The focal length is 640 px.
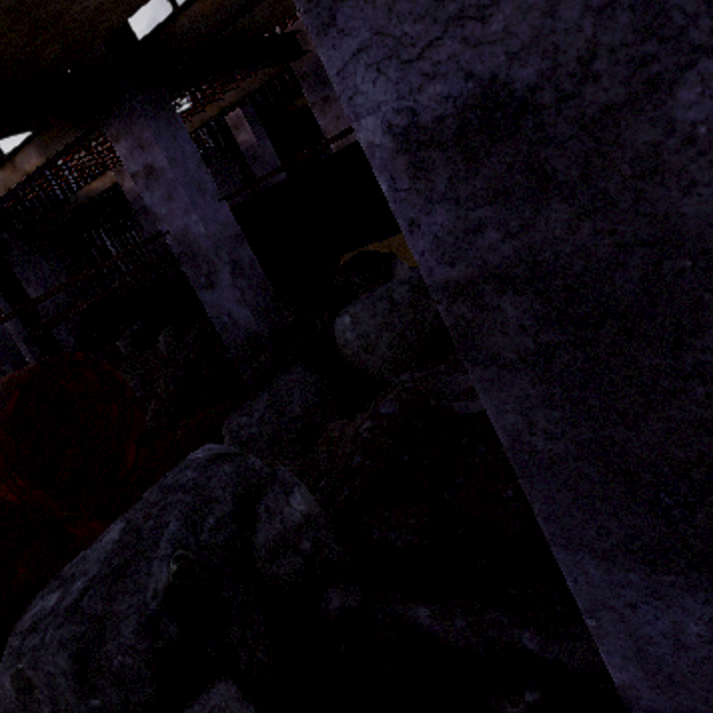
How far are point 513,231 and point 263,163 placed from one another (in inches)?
703

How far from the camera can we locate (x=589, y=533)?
1.06 m

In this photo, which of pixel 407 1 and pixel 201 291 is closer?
pixel 407 1

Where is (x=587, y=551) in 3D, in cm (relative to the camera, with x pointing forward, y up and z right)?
(108, -31, 36)

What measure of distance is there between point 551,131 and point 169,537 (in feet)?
7.99

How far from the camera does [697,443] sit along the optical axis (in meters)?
0.93

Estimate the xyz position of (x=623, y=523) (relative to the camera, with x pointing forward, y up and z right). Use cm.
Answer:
(103, -25, 40)

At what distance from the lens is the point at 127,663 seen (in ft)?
7.69

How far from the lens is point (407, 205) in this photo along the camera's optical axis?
91cm

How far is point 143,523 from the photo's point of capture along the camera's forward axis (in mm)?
2864

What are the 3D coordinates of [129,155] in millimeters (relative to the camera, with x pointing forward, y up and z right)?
(7090, 2325, -2649)

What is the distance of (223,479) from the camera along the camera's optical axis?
301 centimetres

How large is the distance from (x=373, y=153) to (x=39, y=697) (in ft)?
8.80

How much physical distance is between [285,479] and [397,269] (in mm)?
6405

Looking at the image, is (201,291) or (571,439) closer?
(571,439)

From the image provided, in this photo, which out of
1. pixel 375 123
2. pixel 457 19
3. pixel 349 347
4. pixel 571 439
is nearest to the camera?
pixel 457 19

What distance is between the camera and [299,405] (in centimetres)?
720

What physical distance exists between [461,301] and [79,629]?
92.4 inches

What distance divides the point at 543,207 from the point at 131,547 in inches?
98.2

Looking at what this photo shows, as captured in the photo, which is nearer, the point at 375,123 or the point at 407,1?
the point at 407,1

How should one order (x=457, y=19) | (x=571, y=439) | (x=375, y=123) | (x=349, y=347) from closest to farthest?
(x=457, y=19), (x=375, y=123), (x=571, y=439), (x=349, y=347)

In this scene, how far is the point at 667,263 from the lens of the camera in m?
0.83

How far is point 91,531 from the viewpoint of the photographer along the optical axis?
5.41m
